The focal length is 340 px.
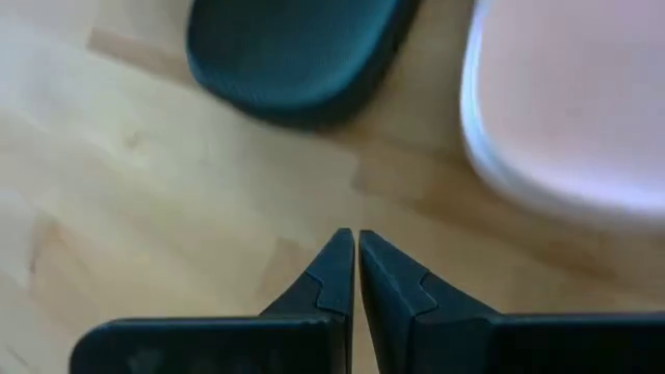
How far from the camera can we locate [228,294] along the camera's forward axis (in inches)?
5.65

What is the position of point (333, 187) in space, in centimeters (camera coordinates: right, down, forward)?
(0.1, 0.0, 13.2)

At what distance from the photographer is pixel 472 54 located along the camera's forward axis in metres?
0.101

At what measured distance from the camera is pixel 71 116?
6.79 inches

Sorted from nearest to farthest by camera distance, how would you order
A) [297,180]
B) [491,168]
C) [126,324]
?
[126,324], [491,168], [297,180]

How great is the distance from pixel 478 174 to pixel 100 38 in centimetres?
18.9

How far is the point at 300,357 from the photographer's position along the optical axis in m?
0.035

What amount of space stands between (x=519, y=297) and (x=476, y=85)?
7.1cm

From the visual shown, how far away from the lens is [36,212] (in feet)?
0.581

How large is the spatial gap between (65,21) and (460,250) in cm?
22.2

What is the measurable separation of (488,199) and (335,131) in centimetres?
6.1

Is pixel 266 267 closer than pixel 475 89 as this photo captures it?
No

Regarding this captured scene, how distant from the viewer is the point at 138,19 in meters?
0.162

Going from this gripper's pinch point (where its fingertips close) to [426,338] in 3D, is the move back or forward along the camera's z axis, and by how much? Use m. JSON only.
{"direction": "back", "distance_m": 0.057}

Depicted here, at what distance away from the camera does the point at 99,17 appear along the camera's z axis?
169mm

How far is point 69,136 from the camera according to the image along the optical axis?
172 millimetres

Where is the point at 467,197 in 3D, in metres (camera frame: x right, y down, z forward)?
(0.048, 0.004, 0.118)

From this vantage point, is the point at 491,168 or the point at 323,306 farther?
the point at 491,168

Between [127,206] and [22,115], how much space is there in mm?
89

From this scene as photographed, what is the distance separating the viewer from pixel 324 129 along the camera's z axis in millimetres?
133

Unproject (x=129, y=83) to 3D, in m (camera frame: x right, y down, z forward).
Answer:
(-0.097, -0.050, 0.162)

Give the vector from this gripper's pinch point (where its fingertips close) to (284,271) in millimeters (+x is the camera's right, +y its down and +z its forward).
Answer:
(-29, 15, 27)

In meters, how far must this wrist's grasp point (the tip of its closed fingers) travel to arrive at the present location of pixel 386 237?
0.019

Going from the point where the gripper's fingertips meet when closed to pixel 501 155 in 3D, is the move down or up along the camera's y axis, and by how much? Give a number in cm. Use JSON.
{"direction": "up", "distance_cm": 2.7}

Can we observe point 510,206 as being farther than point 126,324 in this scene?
Yes

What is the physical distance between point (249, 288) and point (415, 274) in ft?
0.289

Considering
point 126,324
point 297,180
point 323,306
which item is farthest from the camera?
point 297,180
